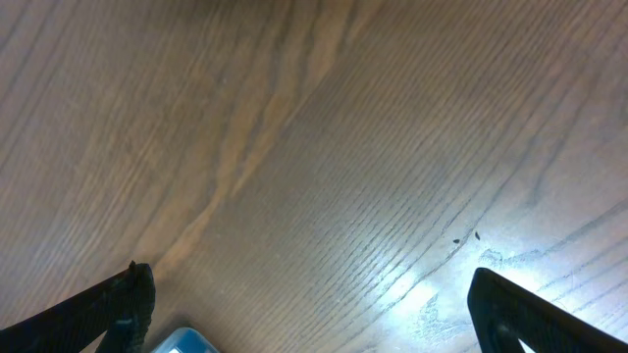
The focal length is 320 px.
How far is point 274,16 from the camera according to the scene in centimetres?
23.3

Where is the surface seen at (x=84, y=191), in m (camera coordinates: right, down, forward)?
(-0.214, 0.016, 0.298)

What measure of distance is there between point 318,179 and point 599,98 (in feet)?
0.643

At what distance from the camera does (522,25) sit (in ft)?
0.673

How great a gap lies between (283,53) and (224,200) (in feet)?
0.427

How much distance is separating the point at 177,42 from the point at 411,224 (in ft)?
0.765

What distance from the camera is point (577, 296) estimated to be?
9.27 inches

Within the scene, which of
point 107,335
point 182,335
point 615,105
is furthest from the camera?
point 182,335

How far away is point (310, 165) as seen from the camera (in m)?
0.252

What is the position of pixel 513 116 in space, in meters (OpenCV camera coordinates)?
(0.139, -0.041, 0.218)

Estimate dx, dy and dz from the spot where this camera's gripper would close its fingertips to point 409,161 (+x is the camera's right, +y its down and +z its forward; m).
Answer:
(0.074, -0.045, 0.142)

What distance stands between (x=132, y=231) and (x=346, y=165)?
0.212 m

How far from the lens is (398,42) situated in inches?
8.70

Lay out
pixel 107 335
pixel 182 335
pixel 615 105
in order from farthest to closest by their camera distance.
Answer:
1. pixel 182 335
2. pixel 615 105
3. pixel 107 335

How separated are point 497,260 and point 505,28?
0.165m

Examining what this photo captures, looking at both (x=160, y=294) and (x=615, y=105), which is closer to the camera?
(x=615, y=105)

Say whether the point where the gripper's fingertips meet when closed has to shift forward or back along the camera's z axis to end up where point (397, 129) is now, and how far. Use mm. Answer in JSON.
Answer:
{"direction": "forward", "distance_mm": 139}

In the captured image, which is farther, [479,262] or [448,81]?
[479,262]

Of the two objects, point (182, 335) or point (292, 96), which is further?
point (182, 335)

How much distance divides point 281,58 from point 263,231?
14.2cm

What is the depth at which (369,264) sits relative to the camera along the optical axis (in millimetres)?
261

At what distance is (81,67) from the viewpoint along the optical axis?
10.65 inches

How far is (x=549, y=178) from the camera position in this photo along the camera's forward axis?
8.74 inches

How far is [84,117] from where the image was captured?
28.1 cm

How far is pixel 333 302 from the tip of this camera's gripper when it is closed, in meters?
0.197

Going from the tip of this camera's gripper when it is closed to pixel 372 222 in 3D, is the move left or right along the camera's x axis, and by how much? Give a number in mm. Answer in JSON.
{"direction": "right", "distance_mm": 49}

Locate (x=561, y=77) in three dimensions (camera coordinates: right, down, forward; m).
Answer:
(0.165, -0.064, 0.207)
